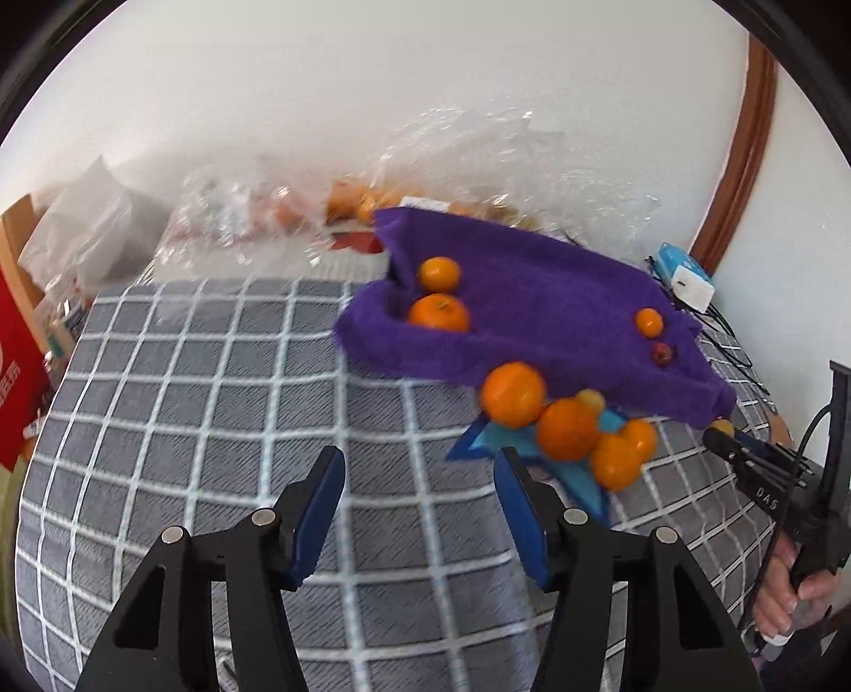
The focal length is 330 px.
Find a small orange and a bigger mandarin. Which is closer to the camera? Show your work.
Small orange: at (512, 397), depth: about 18.2 cm
Bigger mandarin: at (439, 311), depth: about 20.4 cm
Depths: 18.2 < 20.4
Closer: small orange
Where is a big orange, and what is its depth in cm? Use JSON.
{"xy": [616, 462], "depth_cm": 16.6}
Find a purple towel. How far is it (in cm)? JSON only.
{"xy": [553, 306], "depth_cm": 29.3}
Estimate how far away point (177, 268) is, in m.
0.22
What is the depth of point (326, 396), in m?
0.19
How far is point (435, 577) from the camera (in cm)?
13.1
